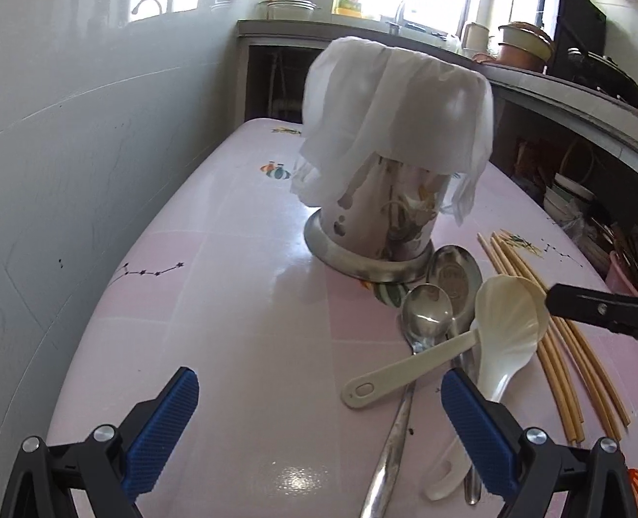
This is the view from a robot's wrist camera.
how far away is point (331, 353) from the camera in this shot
6.7 inches, roughly.

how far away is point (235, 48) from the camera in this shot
36.9 inches, roughly.

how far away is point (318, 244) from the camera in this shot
9.4 inches, roughly.

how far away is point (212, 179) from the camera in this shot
13.1 inches, roughly.

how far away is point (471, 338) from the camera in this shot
6.5 inches, roughly.

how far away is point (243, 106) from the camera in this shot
44.7 inches, roughly.

